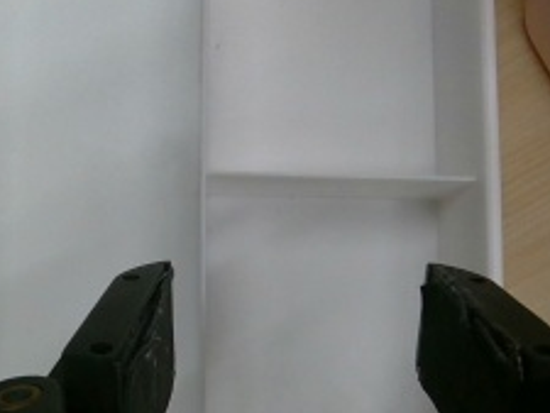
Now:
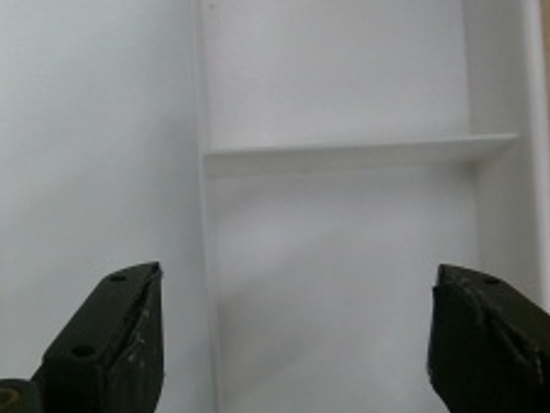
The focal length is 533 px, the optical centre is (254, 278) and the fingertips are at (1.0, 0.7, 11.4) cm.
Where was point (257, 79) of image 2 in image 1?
[255, 111]
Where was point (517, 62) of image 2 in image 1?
[476, 117]
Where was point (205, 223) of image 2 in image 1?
[203, 236]
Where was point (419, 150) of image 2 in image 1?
[392, 185]
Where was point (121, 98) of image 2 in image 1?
[131, 118]
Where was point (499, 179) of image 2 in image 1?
[458, 215]
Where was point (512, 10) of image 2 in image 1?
[473, 74]
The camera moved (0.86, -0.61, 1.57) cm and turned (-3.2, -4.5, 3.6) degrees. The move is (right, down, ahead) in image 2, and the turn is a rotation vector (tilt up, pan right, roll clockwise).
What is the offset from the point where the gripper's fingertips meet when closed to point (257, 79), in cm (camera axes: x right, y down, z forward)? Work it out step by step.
Same point in image 1: (255, 111)
Lens distortion: small
Without the rotation = (255, 111) rotated by (3.2, 4.5, -3.6) degrees = (286, 76)
Parallax in x = 286 - 257 = 29 px
Pixels from centre = 286 - 254 = 32 px
Depth = (focal length × move right - pixels from centre × move ahead) / parallax = (533 × 0.86 - 32 × 1.57) / 29 = (458.38 - 50.24) / 29 = 408.14 / 29 = 14.1 cm
Right of the camera = (x - centre x) × depth / focal length = (257 - 254) × 14.1 / 533 = 0.1 cm
Down from the camera = (y - centre y) × depth / focal length = (79 - 278) × 14.1 / 533 = -5.3 cm
Offset = (right, down, depth) - fingertips = (0.1, -5.3, 14.1) - (1.0, 0.7, 11.4) = (-0.9, -6.0, 2.7) cm
Between the fingers? no
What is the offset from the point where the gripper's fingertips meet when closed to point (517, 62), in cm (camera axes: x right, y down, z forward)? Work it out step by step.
Same point in image 1: (476, 117)
Lens distortion: small
Without the rotation = (476, 117) rotated by (3.2, 4.5, -3.6) degrees = (520, 61)
Parallax in x = 520 - 517 = 3 px, too small to triangulate
Estimated depth ≈ 13.4 cm
Right of the camera = (x - centre x) × depth / focal length = (517 - 254) × 13.4 / 533 = 6.6 cm
Down from the camera = (y - centre y) × depth / focal length = (62 - 278) × 13.4 / 533 = -5.4 cm
Offset = (right, down, depth) - fingertips = (6.6, -5.4, 13.4) - (1.0, 0.7, 11.4) = (5.6, -6.1, 2.0) cm
Between the fingers? no
